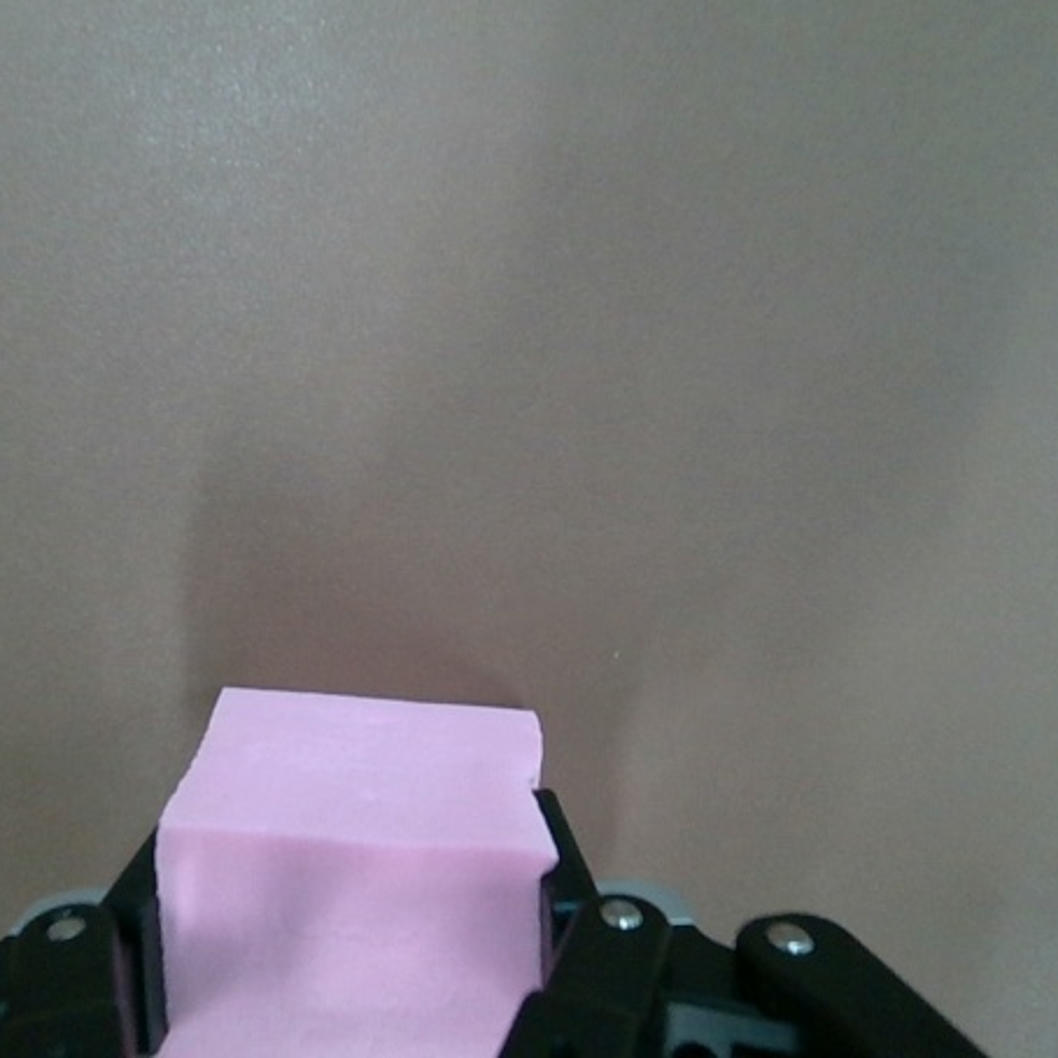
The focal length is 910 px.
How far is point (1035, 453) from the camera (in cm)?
18.2
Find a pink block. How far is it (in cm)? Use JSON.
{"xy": [355, 849], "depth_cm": 12.3}
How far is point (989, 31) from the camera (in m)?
0.17
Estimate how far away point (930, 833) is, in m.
0.19
